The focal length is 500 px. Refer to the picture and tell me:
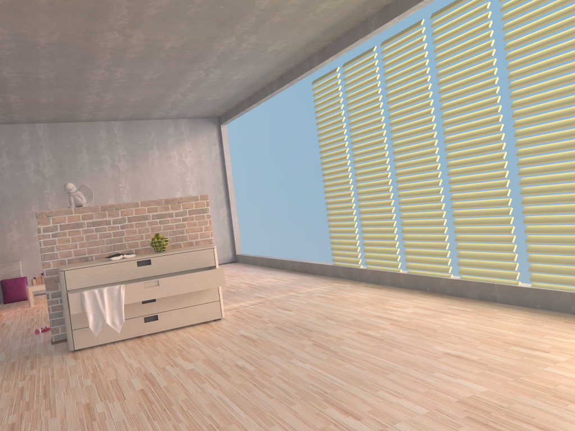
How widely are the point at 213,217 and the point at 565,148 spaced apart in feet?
20.0

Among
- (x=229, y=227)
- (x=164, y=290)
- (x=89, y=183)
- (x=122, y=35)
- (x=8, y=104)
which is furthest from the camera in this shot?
(x=229, y=227)

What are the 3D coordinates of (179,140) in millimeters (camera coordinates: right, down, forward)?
(-1764, -1232, 8126)

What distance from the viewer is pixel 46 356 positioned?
3.59 meters

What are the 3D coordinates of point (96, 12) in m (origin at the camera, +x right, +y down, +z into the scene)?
(-1.42, -1.51, 3.70)

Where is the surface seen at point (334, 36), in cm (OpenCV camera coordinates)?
(47, -177, 492)

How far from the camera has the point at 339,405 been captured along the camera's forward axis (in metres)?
2.13

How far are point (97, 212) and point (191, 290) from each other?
1089mm

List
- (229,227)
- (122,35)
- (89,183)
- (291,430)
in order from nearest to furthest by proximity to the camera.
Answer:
(291,430) < (122,35) < (89,183) < (229,227)

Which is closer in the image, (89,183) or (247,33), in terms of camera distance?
(247,33)

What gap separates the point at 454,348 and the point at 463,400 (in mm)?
678

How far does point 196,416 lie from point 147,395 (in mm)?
449

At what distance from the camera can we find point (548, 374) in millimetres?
2195

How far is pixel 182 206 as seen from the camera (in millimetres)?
4423

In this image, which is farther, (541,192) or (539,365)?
(541,192)

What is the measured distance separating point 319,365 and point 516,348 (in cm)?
103

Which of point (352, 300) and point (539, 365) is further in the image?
point (352, 300)

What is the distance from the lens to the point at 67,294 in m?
3.55

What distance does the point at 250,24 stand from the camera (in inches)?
170

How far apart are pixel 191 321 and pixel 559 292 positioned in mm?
2635

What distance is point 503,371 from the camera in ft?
7.53

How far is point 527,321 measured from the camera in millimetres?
3023

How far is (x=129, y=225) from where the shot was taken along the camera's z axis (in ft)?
13.8
